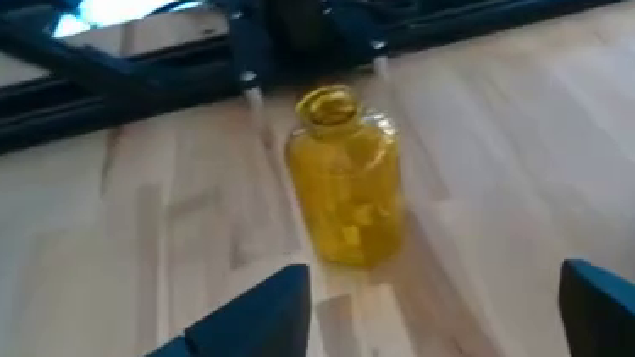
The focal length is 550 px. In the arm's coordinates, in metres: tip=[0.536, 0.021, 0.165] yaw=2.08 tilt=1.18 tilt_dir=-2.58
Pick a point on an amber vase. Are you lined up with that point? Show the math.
Amber vase: pixel (346, 176)
Going straight down, the gripper lands: below the image
Error right in the image ≈ -0.042 m
Error up in the image ≈ 0.142 m
Image right, in the arm's axes = (cos(yaw), sin(yaw)) = (cos(2.08), sin(2.08)) = (-0.487, 0.873)
Image up, in the arm's axes = (-sin(yaw), cos(yaw)) = (-0.873, -0.487)
Move = error right × image right + error up × image up = -0.042 × (-0.487, 0.873) + 0.142 × (-0.873, -0.487) = (-0.104, -0.106) m
New position = tip + move = (0.536, 0.021) + (-0.104, -0.106) = (0.432, -0.085) m
Length of the move = √((-0.104)² + (-0.106)²) = 0.148 m
Lined up (within 0.02 m)? 0.148 ≥ 0.02, so no
